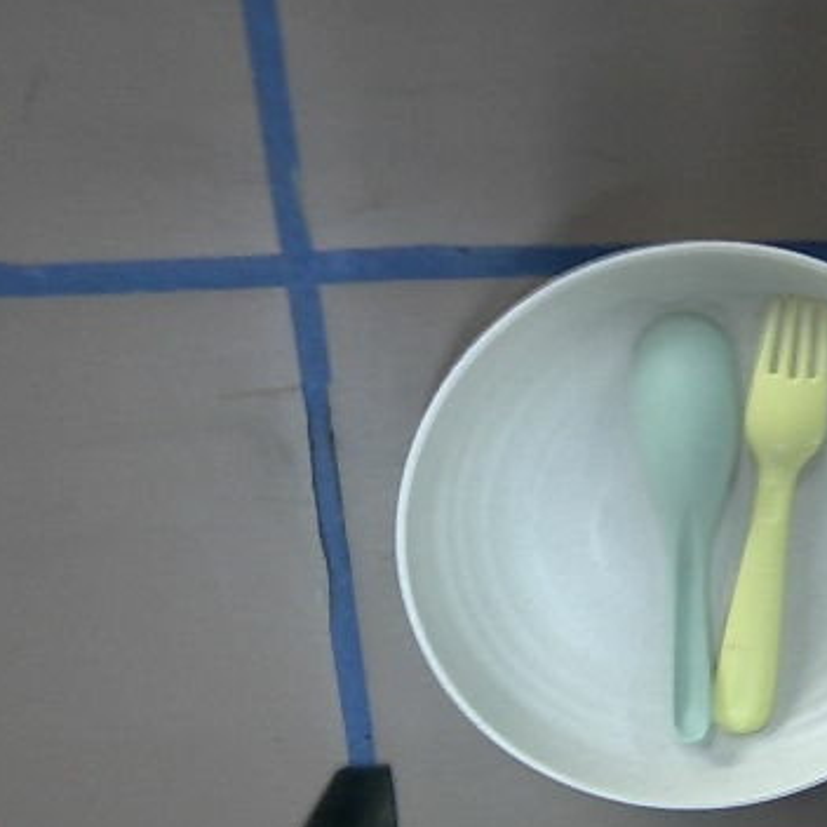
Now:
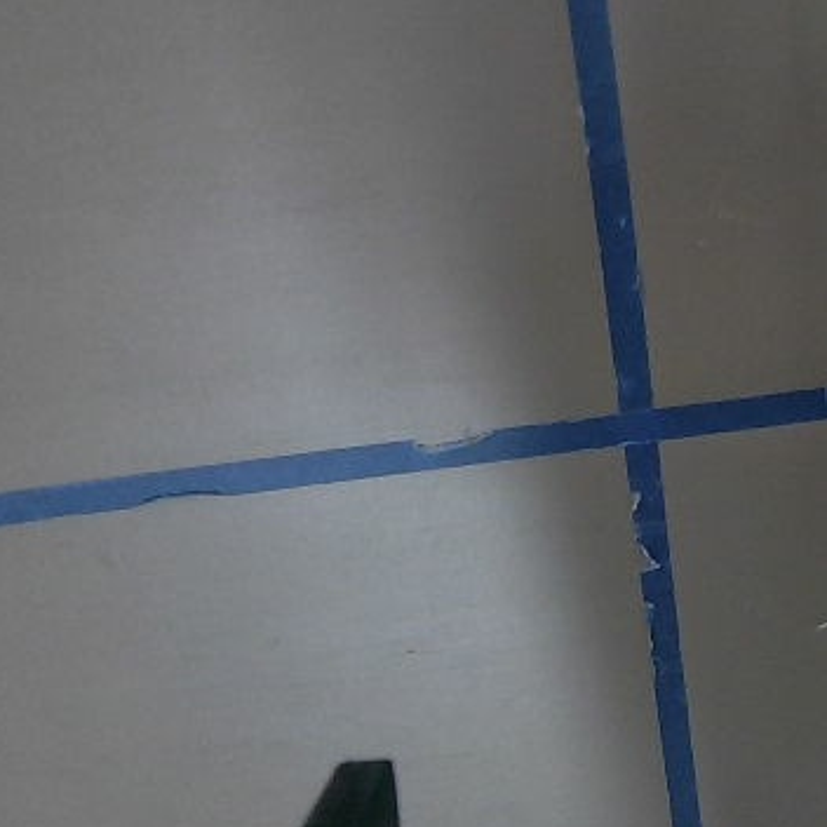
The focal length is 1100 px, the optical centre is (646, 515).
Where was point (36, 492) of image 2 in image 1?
[516, 250]
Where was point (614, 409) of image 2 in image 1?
out of view
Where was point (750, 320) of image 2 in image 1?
out of view
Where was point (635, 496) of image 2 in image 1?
out of view
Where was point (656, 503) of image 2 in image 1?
out of view
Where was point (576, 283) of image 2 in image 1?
out of view
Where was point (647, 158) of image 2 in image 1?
out of view
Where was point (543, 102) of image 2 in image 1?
out of view
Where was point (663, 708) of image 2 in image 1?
out of view
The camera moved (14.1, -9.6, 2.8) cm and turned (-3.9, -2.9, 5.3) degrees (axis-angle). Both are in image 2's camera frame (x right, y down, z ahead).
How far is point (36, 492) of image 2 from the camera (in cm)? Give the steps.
In image 1: (516, 250)
Lens distortion: small
Corrected for the turn = (516, 250) rotated by (3.9, 2.9, -5.3) degrees = (543, 182)
Parallax in x = 543 - 36 = 507 px
Pixels from centre = 543 - 646 = -103 px
Depth = (focal length * move right - pixels from centre * move ahead) / parallax = (1100 * 14.1 - (-103) * 2.8) / 507 = (15510 - (-288.4)) / 507 = 15798.4 / 507 = 31.2 cm
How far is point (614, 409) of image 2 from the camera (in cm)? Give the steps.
In image 1: out of view, so can't triangulate
Depth by eye ~ 31.1 cm
